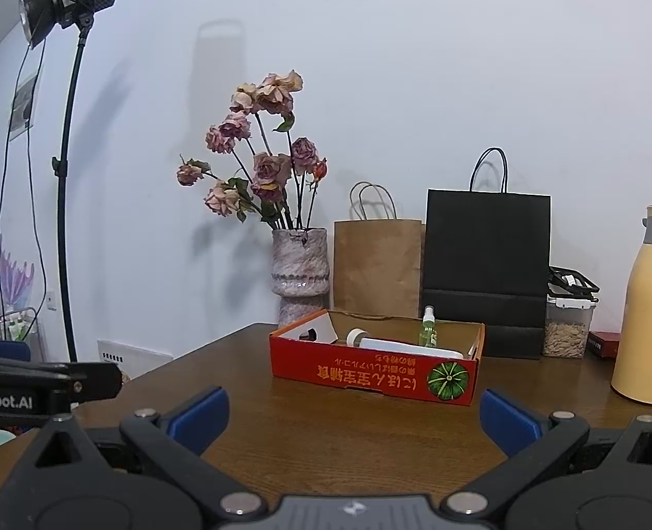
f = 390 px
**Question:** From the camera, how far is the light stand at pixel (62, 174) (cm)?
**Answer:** 81

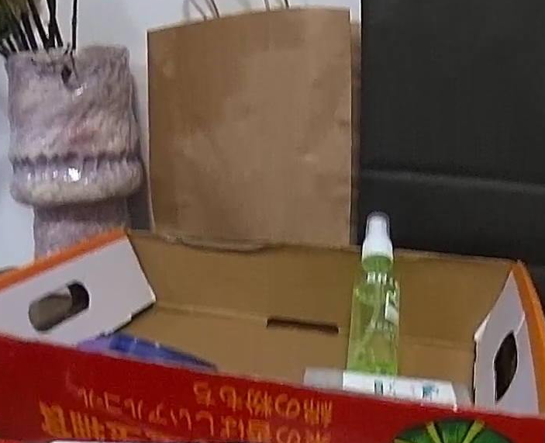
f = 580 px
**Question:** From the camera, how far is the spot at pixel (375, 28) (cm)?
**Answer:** 43

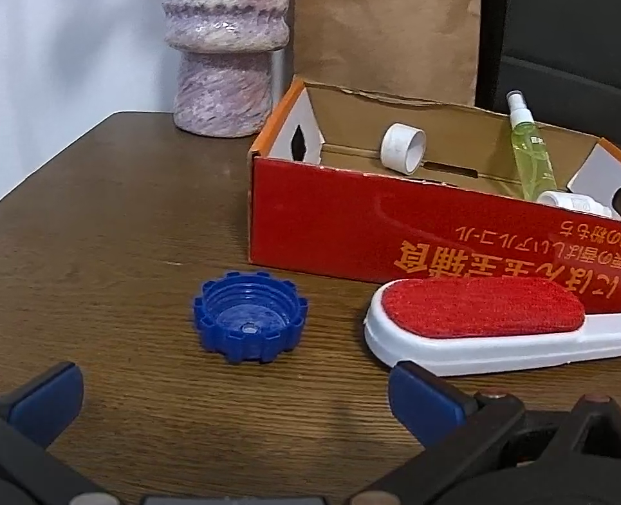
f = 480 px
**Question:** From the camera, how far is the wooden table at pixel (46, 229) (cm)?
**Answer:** 30

